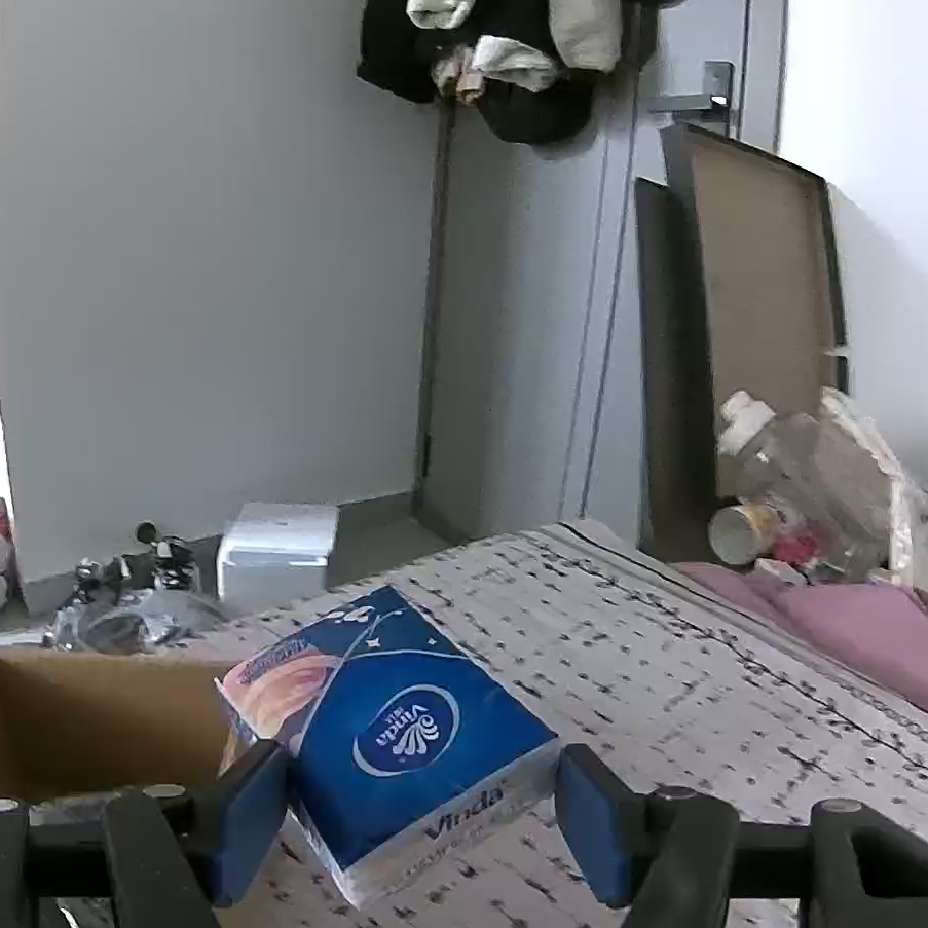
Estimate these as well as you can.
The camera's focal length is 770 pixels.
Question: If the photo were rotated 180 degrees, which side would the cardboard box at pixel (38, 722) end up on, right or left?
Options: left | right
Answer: right

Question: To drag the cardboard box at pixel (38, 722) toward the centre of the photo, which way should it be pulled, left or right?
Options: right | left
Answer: right

